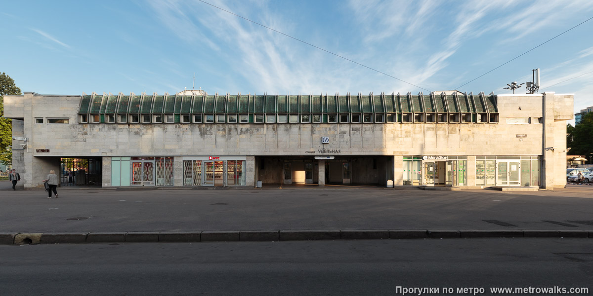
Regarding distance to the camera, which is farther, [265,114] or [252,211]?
[265,114]

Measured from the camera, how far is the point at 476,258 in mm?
6000

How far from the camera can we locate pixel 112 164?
85.1ft

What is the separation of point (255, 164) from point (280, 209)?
52.5 ft

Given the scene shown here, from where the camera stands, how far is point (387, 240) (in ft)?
25.2

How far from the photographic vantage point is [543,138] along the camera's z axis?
2617 cm

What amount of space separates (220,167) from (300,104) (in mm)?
9261

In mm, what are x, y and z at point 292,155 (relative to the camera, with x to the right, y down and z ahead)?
(-382, 651, 26547)

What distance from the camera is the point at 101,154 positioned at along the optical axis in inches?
1018

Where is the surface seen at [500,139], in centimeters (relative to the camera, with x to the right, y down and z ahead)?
(1839, -78, 2636)

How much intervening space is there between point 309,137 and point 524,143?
19409 mm

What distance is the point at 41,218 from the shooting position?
9.81 meters

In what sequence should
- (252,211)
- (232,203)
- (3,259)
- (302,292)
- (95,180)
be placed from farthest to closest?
(95,180) → (232,203) → (252,211) → (3,259) → (302,292)

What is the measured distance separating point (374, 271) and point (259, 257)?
2369 mm

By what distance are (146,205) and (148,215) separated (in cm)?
336

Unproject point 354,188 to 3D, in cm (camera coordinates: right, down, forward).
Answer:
(498, 349, 2505)

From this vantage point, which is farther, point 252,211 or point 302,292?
point 252,211

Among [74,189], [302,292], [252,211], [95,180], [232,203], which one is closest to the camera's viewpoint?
[302,292]

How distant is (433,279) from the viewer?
4.81 meters

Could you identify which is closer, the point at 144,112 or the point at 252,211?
the point at 252,211

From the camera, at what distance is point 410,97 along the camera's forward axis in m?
26.9

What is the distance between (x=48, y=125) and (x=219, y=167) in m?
15.0

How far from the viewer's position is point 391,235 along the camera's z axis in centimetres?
791
